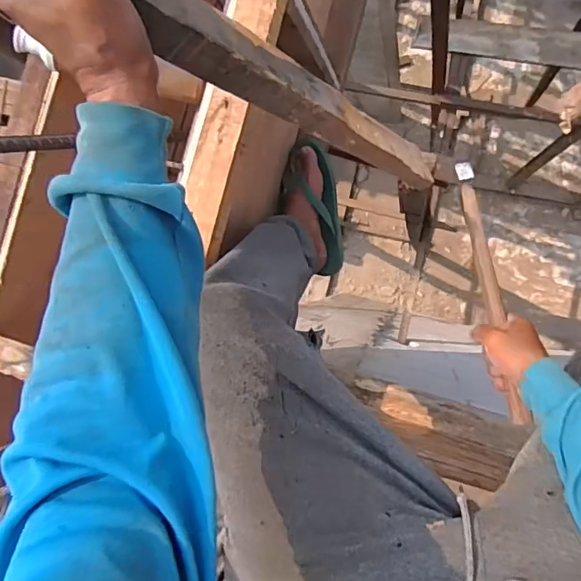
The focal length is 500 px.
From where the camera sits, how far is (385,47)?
2.396 meters

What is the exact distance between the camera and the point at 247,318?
1.663 ft

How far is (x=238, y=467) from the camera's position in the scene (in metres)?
0.482

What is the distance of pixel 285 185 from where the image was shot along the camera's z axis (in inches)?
36.74

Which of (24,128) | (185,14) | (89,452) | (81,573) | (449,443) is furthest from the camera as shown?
(449,443)

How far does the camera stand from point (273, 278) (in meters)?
0.653

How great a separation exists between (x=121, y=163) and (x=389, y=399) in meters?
0.737

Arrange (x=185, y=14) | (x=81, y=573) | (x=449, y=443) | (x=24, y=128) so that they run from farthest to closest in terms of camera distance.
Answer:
(x=449, y=443)
(x=24, y=128)
(x=185, y=14)
(x=81, y=573)

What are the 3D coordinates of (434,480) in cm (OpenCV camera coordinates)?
(15.5, 19.1, 53.6)

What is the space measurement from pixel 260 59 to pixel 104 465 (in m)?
0.304

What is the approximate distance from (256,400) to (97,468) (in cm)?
19.8

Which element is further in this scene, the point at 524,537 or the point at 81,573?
the point at 524,537

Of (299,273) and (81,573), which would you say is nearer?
(81,573)

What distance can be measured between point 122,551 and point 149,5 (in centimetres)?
31.4

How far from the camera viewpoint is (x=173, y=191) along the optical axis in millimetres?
325

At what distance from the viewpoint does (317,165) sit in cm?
88.5

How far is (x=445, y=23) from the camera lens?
4.313 feet

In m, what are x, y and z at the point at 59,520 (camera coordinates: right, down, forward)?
(-0.114, 0.112, 0.287)

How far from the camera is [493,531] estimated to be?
0.464m

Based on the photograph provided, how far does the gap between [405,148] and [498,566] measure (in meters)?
0.456

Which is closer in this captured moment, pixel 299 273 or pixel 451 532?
pixel 451 532

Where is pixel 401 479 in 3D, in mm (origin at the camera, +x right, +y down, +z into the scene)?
(116, 183, 518)

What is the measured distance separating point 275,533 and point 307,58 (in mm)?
625
